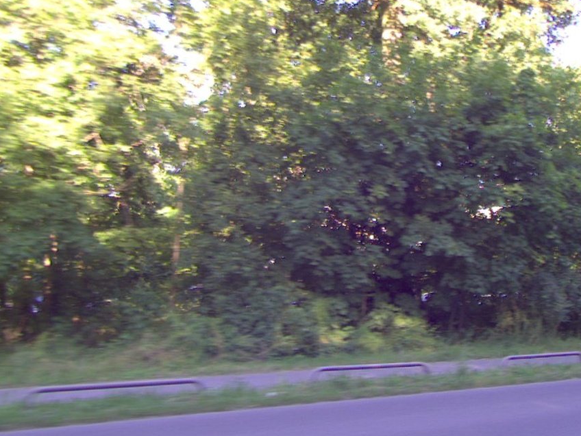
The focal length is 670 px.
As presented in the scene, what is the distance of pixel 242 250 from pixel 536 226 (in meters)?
7.67

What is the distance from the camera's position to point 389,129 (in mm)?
14610

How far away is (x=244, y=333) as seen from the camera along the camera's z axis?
13.5 m

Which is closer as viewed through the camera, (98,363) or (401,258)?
(98,363)

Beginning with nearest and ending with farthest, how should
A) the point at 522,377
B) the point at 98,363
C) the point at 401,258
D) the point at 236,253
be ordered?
the point at 522,377
the point at 98,363
the point at 236,253
the point at 401,258

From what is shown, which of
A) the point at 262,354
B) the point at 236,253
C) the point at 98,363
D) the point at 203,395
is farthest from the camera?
the point at 236,253

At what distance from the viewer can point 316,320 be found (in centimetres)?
1377

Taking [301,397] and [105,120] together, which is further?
[105,120]

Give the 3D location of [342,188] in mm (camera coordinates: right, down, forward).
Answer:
(1080, -583, 14062)

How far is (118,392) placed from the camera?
7.64 m

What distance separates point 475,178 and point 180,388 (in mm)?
9543

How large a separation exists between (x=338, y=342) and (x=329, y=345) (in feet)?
1.01

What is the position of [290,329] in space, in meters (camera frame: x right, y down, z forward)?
(0.00, 2.27, 14.19)

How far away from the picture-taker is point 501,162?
14.9 meters

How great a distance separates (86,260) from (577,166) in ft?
41.0

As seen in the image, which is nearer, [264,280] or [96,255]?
[96,255]

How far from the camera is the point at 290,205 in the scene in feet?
48.3

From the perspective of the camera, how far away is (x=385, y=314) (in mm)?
16203

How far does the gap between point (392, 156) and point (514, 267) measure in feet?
13.2

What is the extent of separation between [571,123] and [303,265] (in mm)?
7432

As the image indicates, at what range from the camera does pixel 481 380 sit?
930cm

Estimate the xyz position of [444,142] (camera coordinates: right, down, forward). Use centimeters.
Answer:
(363, -169, 1596)

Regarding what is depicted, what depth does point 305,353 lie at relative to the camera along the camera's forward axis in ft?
43.5
